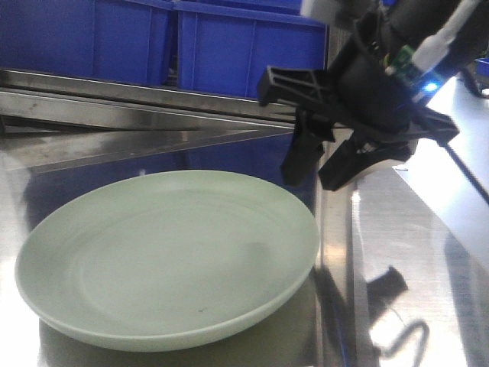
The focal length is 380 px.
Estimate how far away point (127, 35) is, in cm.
72.0
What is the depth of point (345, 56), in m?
0.254
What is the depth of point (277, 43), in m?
0.668
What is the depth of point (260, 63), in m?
0.683
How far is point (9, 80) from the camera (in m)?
0.662
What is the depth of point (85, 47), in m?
0.716
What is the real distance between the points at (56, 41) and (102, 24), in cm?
9.2
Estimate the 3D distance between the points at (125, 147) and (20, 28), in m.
0.306
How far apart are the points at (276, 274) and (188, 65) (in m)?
0.506
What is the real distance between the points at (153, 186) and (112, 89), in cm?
35.1
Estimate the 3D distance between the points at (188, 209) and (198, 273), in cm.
11.0
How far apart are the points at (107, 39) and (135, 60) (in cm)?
6.3
